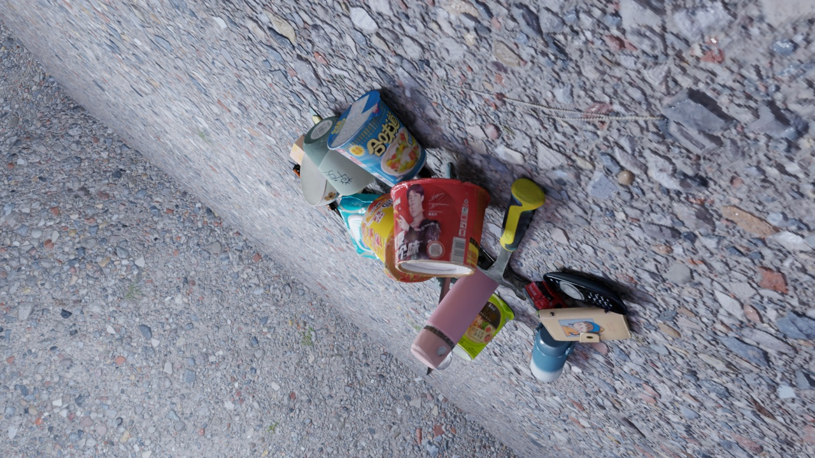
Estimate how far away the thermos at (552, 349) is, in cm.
106.8
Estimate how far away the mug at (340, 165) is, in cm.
91.8
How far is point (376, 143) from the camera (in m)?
0.74
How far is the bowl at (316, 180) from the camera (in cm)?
105.9
